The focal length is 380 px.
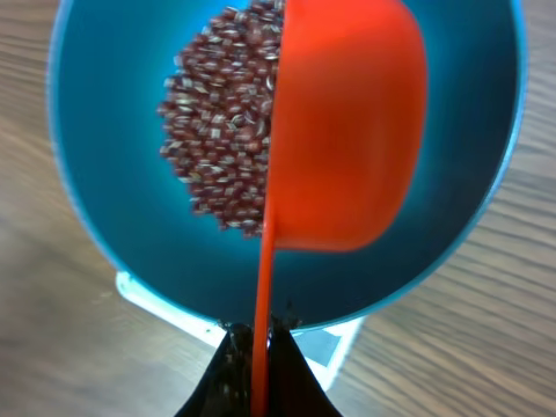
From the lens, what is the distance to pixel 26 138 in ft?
0.902

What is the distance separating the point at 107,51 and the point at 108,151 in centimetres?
4.3

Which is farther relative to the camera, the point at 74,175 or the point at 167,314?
the point at 167,314

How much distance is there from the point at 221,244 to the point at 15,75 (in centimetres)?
22.5

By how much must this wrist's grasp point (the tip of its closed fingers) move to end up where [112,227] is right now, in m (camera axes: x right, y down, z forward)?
(-0.066, -0.027, 0.059)

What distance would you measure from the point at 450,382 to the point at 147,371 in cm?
20.1

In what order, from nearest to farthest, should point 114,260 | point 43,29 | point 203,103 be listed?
point 114,260, point 203,103, point 43,29

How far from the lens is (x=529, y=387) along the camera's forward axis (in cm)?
20.9

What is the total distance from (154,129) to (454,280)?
18.2cm

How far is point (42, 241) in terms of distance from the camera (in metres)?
0.281

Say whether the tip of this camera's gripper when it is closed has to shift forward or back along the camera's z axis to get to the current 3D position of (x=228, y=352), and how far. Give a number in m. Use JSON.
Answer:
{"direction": "back", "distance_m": 0.020}

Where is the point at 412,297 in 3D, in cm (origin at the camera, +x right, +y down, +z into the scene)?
(7.8, 5.1, 22.0)

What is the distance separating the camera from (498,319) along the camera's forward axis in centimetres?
21.0

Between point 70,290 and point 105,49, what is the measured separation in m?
0.196

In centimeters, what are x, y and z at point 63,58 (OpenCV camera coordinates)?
(-8.5, -5.9, 14.5)

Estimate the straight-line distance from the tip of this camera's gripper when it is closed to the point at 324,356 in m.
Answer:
0.135

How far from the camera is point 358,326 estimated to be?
229 mm

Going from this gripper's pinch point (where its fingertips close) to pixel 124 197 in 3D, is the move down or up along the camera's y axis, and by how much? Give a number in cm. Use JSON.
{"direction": "up", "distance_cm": 3.9}

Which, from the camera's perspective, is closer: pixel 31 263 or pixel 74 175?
pixel 74 175

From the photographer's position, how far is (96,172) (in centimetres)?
15.8

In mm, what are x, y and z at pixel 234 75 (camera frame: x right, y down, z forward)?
(-21, -63, 178)

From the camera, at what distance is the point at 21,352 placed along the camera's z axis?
0.298 metres

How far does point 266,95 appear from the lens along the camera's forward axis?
173 mm

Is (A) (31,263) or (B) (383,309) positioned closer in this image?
(B) (383,309)

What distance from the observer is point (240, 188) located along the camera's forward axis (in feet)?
0.590

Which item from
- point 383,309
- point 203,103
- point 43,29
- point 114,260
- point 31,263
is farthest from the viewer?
point 31,263

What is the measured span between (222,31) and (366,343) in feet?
0.629
